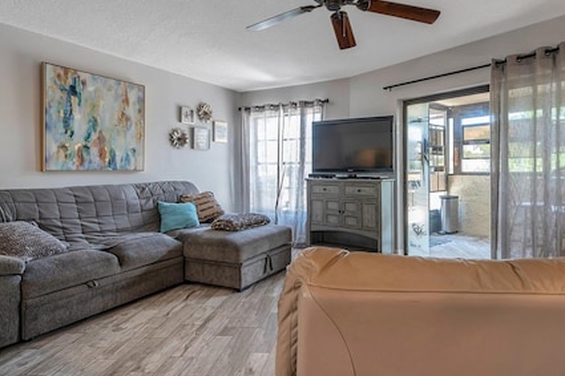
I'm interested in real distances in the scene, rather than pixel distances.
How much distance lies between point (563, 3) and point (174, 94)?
4247mm

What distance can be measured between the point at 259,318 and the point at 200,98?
3.39 m

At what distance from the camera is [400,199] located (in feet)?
13.8

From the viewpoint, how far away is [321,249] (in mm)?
808

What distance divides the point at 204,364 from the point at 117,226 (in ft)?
6.86

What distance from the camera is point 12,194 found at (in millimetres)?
3081

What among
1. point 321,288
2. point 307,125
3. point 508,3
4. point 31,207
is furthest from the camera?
point 307,125

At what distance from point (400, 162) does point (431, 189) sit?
0.49 meters

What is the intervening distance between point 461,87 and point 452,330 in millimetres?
3387

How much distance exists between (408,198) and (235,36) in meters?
2.78

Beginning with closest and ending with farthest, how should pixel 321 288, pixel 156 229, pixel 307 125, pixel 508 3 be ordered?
pixel 321 288, pixel 508 3, pixel 156 229, pixel 307 125

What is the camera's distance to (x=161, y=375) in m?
2.07

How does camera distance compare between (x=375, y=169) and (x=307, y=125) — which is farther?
(x=307, y=125)

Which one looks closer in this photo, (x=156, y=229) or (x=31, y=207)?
(x=31, y=207)

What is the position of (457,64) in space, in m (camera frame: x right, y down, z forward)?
(1.87, -1.31, 3.41)

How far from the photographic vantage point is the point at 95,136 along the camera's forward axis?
12.5ft

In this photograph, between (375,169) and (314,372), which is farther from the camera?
(375,169)

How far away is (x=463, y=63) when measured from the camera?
132 inches

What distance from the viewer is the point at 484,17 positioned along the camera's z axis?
267cm

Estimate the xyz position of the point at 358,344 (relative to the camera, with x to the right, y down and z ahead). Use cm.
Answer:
(17, 34, 75)

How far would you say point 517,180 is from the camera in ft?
9.32

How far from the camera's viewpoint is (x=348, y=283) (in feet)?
2.35

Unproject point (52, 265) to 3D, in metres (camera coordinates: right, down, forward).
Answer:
(-1.59, 0.53, 2.55)
